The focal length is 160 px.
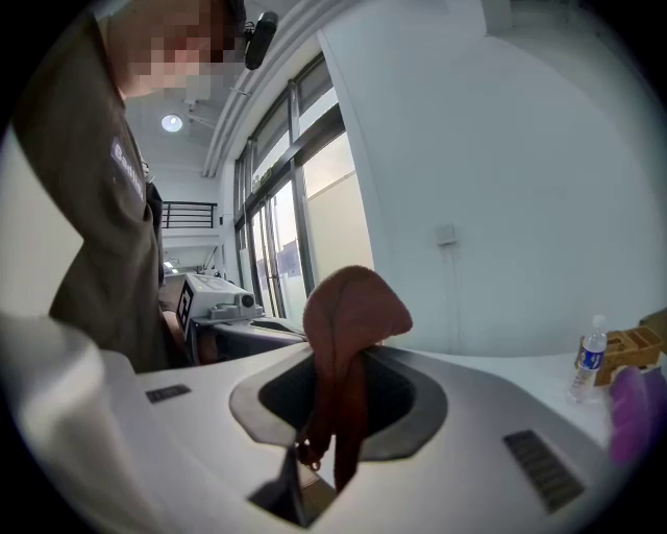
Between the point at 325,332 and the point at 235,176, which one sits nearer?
the point at 325,332

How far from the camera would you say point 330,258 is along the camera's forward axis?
149.0cm

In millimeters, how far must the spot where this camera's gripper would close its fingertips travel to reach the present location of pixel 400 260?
706

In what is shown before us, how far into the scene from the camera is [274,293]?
2.216m

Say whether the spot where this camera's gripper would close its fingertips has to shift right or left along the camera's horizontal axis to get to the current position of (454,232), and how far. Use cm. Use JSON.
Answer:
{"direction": "right", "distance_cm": 50.4}

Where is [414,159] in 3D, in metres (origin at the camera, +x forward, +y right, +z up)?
(0.628, 0.376, 0.519)

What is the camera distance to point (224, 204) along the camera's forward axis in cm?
347.1

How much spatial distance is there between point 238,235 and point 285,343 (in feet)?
14.182

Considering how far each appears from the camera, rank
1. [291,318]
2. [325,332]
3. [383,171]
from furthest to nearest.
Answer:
[291,318], [383,171], [325,332]

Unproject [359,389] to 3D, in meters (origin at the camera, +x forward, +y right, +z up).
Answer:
(0.090, 0.015, -0.084)

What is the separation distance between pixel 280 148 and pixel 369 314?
9.128 feet

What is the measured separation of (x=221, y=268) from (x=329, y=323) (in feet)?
15.036

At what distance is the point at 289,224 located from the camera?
1.915 meters

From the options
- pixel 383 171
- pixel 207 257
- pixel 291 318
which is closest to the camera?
pixel 383 171

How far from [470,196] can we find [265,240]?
248.1 cm

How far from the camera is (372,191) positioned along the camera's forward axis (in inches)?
31.16

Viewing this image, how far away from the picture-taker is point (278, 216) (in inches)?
82.76

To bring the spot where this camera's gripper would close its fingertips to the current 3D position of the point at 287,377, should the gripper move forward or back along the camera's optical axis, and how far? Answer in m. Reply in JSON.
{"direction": "back", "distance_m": 0.035}

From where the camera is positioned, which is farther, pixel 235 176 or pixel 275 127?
pixel 235 176

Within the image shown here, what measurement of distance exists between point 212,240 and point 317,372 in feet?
18.009

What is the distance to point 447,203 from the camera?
56.4 centimetres

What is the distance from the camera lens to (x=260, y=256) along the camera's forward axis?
8.538ft

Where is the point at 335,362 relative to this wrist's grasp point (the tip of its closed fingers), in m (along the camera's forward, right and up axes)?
(-0.015, 0.006, -0.009)

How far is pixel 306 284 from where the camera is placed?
166.6cm

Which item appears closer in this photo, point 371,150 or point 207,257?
point 371,150

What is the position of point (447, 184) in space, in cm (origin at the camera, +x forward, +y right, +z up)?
(54.9, 48.0, 35.5)

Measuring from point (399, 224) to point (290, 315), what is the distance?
6.092ft
